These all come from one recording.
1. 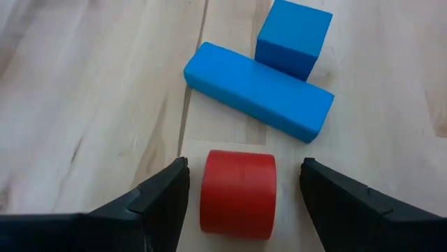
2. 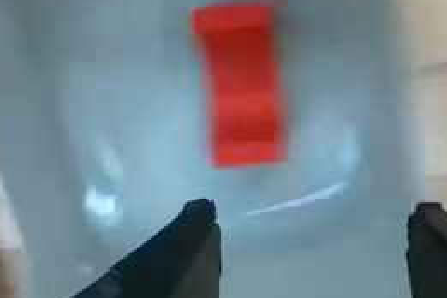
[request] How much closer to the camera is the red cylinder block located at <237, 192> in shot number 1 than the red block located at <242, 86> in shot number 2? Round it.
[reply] 13 centimetres
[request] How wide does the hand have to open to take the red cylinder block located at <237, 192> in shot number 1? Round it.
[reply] 3 centimetres
